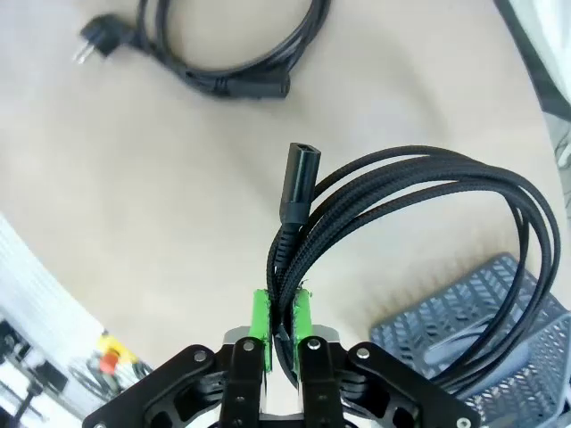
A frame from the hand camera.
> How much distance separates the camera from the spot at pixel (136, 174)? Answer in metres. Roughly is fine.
0.29 metres
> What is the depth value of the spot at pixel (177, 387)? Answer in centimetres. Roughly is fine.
9 centimetres
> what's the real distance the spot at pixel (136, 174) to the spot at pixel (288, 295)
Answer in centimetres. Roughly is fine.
22 centimetres
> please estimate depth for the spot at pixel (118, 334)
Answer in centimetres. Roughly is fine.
40 centimetres
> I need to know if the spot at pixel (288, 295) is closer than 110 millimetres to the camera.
no
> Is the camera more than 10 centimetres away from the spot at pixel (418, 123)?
yes
